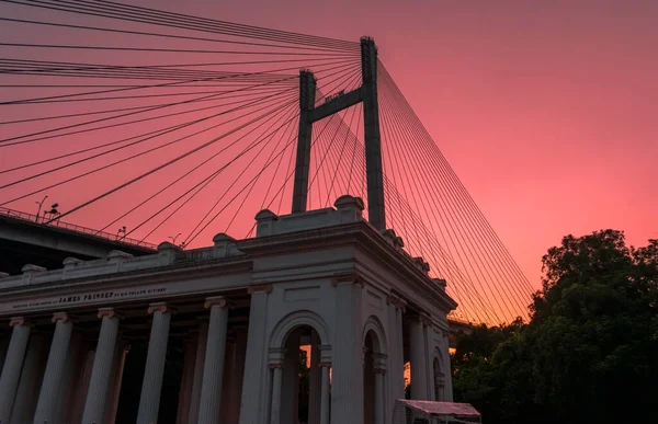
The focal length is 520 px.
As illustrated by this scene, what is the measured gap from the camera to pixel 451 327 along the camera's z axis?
217ft

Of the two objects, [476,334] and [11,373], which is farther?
[476,334]

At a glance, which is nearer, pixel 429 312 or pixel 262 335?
pixel 262 335

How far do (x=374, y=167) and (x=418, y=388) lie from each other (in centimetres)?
1378

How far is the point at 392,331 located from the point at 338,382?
19.4 feet

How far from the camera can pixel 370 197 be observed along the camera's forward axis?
3120 centimetres

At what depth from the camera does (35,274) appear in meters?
38.2

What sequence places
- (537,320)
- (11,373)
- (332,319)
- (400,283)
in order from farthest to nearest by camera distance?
(537,320) → (11,373) → (400,283) → (332,319)

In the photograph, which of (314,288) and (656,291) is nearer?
(314,288)

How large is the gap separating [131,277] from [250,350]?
11.4 metres

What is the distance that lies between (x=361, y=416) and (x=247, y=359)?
20.6 ft

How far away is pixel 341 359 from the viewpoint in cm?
2305

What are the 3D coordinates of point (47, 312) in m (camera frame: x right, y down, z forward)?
(-19.82, 7.11, 36.47)

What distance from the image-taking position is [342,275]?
24328 mm

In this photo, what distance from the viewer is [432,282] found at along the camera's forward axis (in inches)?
1350

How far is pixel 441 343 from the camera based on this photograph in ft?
123

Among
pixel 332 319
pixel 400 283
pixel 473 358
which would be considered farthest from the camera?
pixel 473 358

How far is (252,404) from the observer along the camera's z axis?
951 inches

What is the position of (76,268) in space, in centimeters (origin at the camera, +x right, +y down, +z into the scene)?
(-1757, 396, 3597)

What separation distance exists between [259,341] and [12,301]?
23605mm

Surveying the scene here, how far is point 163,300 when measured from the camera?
104 ft

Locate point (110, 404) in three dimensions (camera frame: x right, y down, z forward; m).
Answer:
(-16.42, 14.49, 38.84)

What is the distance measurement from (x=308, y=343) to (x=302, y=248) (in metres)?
15.3
